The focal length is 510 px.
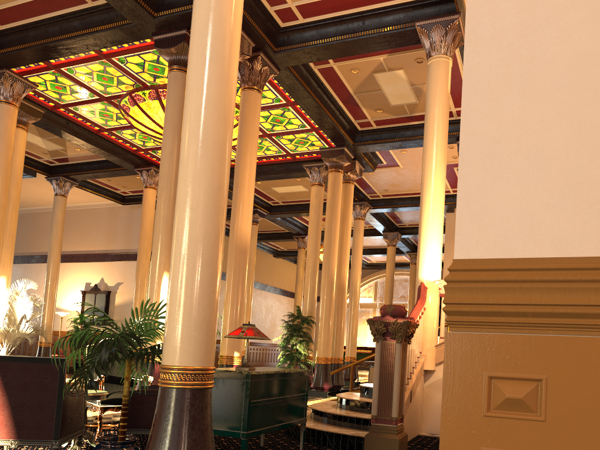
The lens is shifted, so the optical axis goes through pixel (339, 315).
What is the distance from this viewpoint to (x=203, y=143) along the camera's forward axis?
11.3ft

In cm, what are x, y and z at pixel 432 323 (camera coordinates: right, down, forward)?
(128, 11, 708)

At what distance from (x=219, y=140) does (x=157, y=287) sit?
15.6ft

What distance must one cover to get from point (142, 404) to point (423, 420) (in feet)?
12.9

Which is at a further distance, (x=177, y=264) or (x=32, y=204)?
(x=32, y=204)

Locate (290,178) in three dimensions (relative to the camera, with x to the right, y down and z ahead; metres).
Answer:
(-1.47, -3.90, 14.45)

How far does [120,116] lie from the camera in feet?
38.2

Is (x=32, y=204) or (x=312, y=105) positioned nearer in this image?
(x=312, y=105)

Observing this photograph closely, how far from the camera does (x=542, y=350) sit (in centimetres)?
130

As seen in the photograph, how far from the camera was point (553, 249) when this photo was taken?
1.33 meters

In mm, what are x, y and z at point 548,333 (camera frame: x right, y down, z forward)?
(536, 46, 1310)

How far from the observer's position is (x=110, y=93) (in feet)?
34.8

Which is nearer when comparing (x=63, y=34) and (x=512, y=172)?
(x=512, y=172)

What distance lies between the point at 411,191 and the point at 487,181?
15164 millimetres

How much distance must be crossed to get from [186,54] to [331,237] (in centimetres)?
515

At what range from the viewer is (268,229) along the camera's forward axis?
873 inches

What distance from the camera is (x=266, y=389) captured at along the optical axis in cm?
460

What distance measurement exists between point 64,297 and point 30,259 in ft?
8.31

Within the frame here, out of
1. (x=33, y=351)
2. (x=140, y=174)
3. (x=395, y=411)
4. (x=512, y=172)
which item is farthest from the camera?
(x=33, y=351)

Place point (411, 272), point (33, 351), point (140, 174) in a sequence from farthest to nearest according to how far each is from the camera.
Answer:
point (411, 272) > point (33, 351) > point (140, 174)

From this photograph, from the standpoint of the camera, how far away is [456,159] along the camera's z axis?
43.5ft

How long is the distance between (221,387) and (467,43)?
3.56 metres

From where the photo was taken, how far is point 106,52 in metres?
9.09
